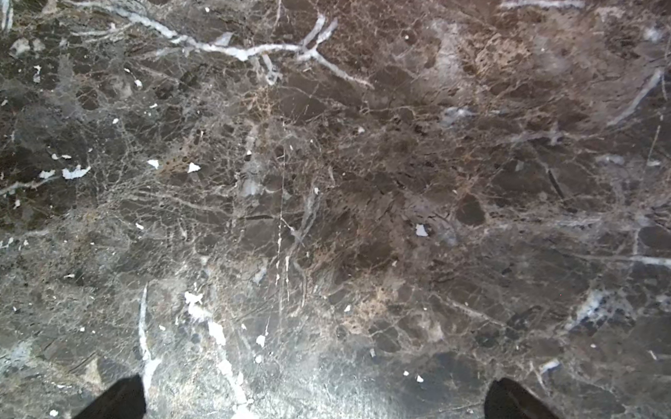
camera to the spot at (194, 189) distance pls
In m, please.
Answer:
0.219 m.
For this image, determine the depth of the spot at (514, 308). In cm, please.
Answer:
20.4 cm.
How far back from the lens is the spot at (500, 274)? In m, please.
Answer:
0.205 m.
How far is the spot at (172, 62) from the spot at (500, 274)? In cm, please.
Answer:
24.3 cm.
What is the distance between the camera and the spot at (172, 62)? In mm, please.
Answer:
226 mm.
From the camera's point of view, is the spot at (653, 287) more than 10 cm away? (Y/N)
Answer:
Y.
